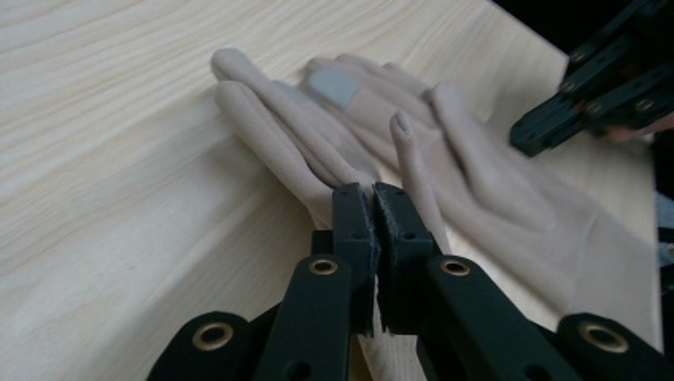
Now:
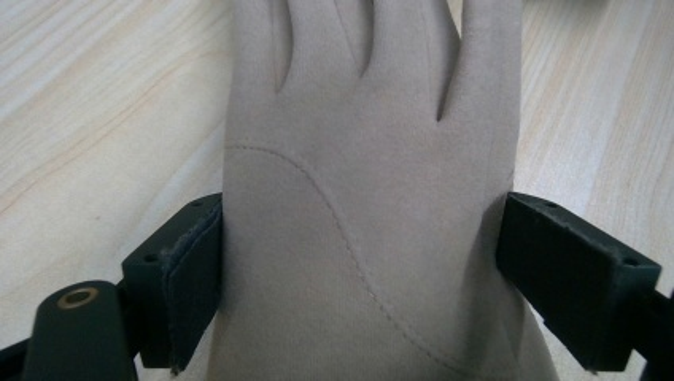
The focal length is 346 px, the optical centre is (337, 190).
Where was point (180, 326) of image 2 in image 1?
on the gripper
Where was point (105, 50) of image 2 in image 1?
[152, 124]
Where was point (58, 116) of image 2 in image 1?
[103, 172]
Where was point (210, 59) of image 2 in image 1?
[237, 150]
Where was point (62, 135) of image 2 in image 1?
[105, 189]
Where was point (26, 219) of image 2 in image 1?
[62, 258]
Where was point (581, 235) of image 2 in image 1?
on the gripper
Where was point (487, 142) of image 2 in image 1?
hidden
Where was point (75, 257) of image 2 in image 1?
[104, 298]
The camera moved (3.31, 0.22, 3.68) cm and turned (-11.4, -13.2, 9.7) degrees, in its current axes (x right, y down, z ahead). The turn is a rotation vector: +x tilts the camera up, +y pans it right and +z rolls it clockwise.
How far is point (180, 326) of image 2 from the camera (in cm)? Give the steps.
Match in image 1: it moves with the camera, so can't triangulate
Depth: about 6.4 cm
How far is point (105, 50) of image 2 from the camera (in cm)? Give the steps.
Match in image 1: (152, 124)
Lens distortion: small
Corrected for the turn = (152, 124) rotated by (11.4, 13.2, -9.7) degrees = (225, 84)
Parallax in x = 225 - 105 = 120 px
Pixels from centre = 225 - 337 = -112 px
Depth = (focal length * move right - pixels from centre * move ahead) / parallax = (346 * 3.31 - (-112) * 3.68) / 120 = (1145.26 - (-412.16)) / 120 = 1557.42 / 120 = 13.0 cm
